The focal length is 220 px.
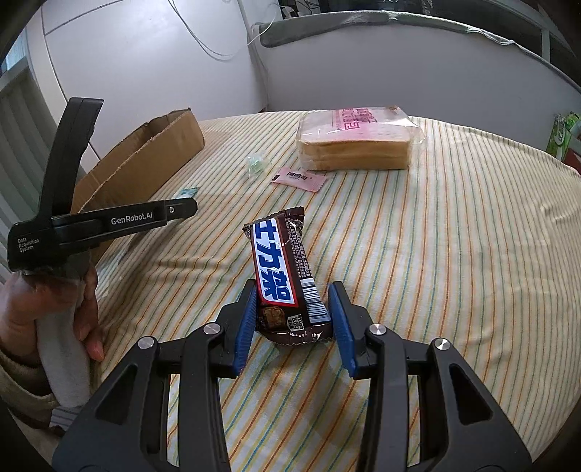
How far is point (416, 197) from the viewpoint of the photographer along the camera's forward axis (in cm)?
16.0

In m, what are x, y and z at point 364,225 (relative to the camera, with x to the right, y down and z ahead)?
(0.052, -0.003, 0.154)

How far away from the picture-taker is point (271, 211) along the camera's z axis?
7.15 inches

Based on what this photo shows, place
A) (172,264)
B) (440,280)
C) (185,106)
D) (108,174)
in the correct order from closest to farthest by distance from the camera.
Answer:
(440,280) < (172,264) < (108,174) < (185,106)

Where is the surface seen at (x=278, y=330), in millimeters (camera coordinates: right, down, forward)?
(-6, 47, 98)

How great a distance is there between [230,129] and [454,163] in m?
0.32

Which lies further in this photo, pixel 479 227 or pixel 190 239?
pixel 190 239

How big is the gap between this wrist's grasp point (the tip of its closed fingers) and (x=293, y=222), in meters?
0.04

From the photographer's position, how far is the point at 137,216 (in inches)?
4.62

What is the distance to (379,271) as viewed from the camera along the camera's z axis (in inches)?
5.02

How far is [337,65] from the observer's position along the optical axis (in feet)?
1.83

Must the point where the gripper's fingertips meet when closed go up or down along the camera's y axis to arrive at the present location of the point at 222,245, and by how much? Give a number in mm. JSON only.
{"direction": "up", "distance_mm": 24}

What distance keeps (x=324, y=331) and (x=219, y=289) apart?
7.9 centimetres

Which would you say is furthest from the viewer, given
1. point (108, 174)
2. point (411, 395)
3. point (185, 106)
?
point (185, 106)

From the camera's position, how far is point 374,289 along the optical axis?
4.76 inches

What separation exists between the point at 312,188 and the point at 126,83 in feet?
1.48

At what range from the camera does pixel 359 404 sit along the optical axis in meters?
0.08

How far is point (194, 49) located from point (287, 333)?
652mm

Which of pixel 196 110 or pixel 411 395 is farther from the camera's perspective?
pixel 196 110

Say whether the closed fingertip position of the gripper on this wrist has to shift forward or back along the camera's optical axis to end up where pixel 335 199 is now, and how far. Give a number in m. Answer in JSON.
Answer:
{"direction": "forward", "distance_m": 0.047}

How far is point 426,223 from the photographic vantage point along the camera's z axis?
0.467 feet

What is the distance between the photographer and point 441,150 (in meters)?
0.19

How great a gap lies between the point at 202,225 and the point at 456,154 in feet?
0.88

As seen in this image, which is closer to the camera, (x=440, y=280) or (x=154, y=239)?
(x=440, y=280)

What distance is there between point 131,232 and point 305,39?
2.410 feet

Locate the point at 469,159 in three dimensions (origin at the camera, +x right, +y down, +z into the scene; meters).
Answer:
(0.191, -0.075, 0.175)

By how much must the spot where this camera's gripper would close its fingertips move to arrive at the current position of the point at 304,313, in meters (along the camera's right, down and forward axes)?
(0.005, 0.003, -0.030)
